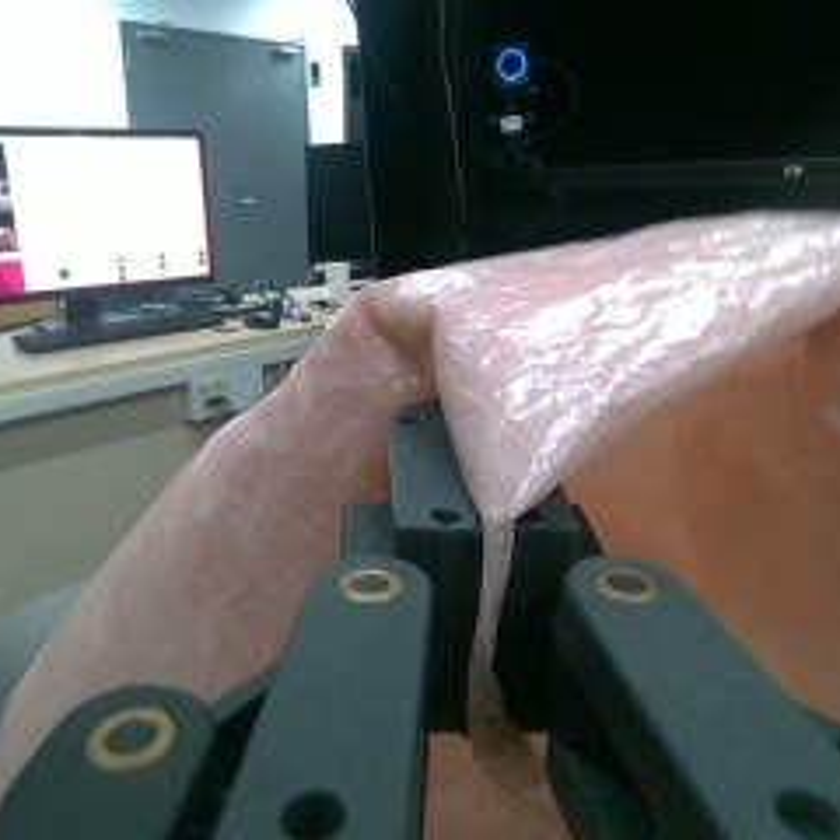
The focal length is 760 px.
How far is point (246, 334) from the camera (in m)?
1.63
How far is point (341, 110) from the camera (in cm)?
567.6
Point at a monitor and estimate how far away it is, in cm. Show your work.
Position in the image: (68, 208)
Edge pixels: (63, 131), (63, 302)
Apparent size = 302 - 131 = 171 px
Real size ≈ 35.7 cm
Depth = focal length × real size / apparent size = 760 × 35.7 / 171 = 158.7 cm
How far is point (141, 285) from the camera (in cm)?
176.9
